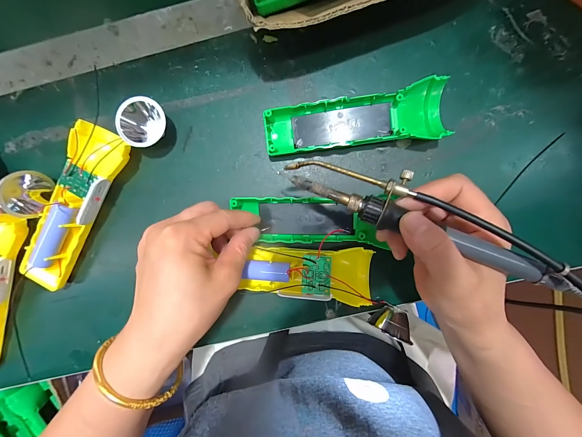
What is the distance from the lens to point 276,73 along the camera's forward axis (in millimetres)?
247

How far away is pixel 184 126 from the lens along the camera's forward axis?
252 millimetres

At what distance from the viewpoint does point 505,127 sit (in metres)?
0.237

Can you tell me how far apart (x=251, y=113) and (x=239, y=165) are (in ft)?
0.174

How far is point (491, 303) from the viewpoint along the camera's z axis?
0.153m

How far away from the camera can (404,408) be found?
0.212m

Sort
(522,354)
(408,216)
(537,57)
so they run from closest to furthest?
(408,216) → (522,354) → (537,57)

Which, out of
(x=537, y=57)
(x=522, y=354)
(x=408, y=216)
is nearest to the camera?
(x=408, y=216)

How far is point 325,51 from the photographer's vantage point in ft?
0.798

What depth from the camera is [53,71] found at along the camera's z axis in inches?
9.99

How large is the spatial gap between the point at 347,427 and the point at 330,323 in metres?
0.119

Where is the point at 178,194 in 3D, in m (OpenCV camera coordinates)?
(-0.117, -0.025, 0.258)

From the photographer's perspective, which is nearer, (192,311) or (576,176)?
(192,311)

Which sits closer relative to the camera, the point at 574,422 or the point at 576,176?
the point at 574,422

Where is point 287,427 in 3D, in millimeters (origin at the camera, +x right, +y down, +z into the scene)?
(-3, 169, 200)

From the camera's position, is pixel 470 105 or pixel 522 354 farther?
pixel 470 105

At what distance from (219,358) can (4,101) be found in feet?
1.208

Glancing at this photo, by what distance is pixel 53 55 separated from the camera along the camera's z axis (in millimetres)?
254

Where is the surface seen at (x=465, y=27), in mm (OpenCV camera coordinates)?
(166, -181, 235)

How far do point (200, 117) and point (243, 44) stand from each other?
0.084m

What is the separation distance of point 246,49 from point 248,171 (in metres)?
0.121

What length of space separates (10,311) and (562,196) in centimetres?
58.1

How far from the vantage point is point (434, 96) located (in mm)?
229
